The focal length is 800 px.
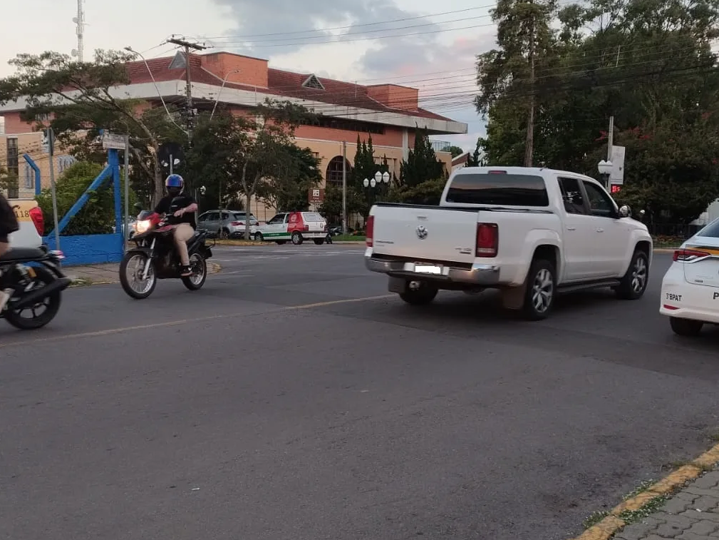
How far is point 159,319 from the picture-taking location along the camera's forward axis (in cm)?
985

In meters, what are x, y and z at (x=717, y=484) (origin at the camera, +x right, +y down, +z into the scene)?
(2.09, 1.25, 4.63)

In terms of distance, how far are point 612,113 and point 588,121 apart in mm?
1902

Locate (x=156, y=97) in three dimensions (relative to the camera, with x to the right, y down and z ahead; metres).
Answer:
(-14.59, -12.39, 57.68)

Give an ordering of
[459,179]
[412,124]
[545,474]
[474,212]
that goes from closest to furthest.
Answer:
[545,474] < [474,212] < [459,179] < [412,124]

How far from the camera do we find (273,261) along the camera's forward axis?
806 inches

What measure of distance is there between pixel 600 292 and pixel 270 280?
19.1 feet

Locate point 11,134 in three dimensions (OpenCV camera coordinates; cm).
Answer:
(-3050, -1185, 7044)

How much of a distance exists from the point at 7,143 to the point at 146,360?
6939 centimetres

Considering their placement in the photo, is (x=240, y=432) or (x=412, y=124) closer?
(x=240, y=432)

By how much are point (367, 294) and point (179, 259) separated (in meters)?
2.94

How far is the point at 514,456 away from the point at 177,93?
54.7 meters

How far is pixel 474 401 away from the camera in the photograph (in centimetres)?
636

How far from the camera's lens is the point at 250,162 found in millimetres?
39543

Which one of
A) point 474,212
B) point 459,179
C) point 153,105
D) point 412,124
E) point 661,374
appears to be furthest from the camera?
point 412,124

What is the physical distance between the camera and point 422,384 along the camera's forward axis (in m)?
6.83

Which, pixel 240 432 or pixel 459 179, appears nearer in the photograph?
pixel 240 432

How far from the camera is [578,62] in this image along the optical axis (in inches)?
1720

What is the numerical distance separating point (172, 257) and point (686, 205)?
3485 cm

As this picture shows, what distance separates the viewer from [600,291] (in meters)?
13.7

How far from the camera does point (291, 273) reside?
1613 cm

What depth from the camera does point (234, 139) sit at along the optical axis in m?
39.2
